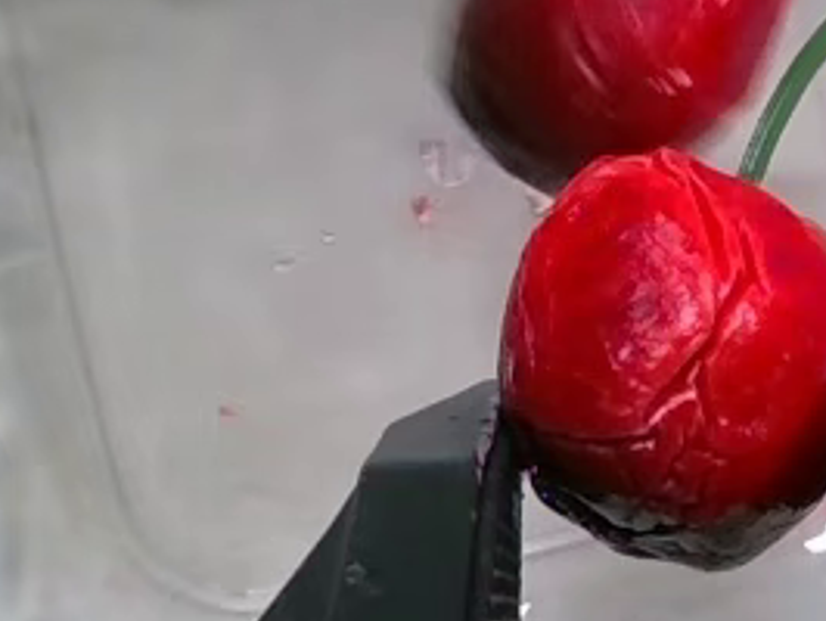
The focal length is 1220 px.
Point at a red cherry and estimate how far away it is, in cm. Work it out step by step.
Location: (697, 333)
Edges: (600, 535), (760, 189)
Size in pixels = sqrt((760 - 600)^2 + (535 - 189)^2) = 381 px
Actual size ≈ 2.8 cm
Depth = focal length * actual size / size in pixels = 1220 * 2.8 / 381 = 9.0 cm
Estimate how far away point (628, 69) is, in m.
0.110
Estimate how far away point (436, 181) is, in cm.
15.2
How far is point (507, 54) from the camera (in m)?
0.125
